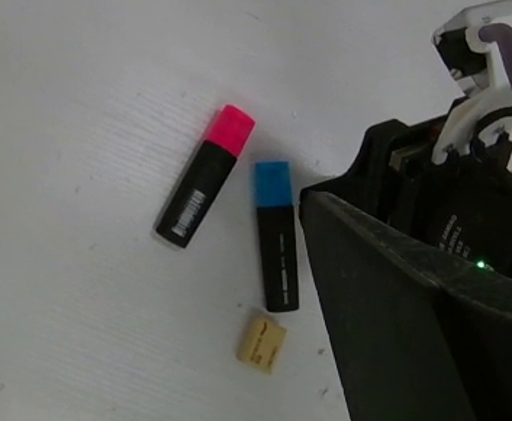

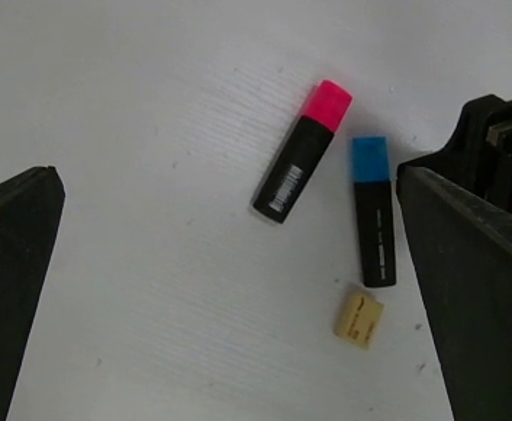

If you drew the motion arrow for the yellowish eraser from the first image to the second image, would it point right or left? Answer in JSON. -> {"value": "right"}
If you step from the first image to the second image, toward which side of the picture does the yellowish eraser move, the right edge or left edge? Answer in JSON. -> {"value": "right edge"}
